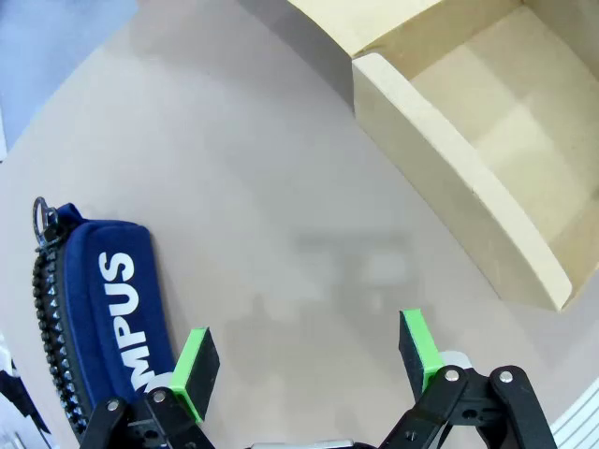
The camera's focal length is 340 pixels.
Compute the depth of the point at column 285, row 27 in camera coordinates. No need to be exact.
around 28cm
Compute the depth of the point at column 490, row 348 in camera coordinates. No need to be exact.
around 22cm
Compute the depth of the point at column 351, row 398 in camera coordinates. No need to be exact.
around 24cm
